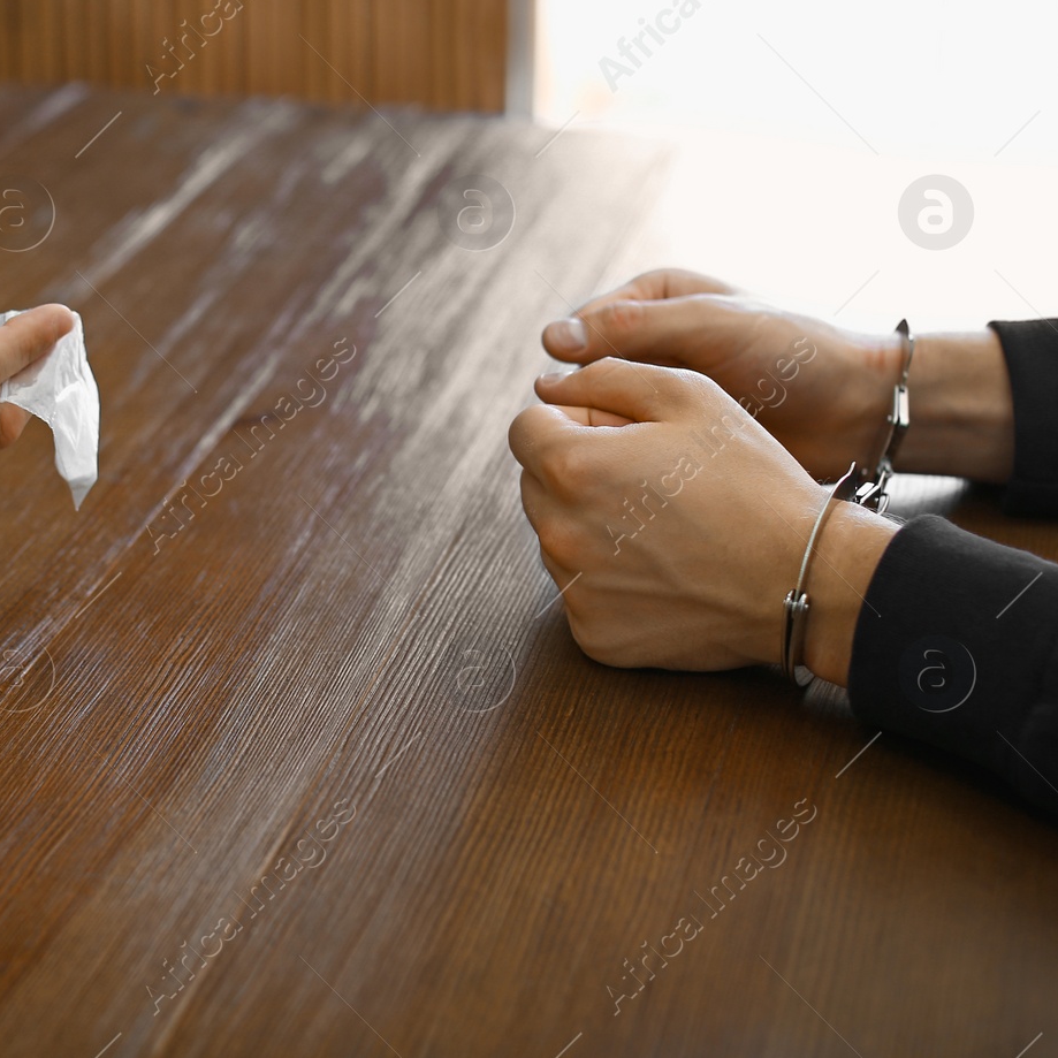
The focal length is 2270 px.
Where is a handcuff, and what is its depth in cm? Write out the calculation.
Position in the image: (853, 493)
Endpoints: (786, 677), (908, 324)
Apparent span = sqrt((908 - 786)**2 + (677 - 324)**2) = 373 px
Real span ~ 14.3 cm
Distance from the camera = focal length * real span / apparent span = 2270 * 14.3 / 373 = 87.0 cm
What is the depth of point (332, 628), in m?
0.81
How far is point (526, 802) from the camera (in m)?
0.73
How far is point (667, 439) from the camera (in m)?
0.79
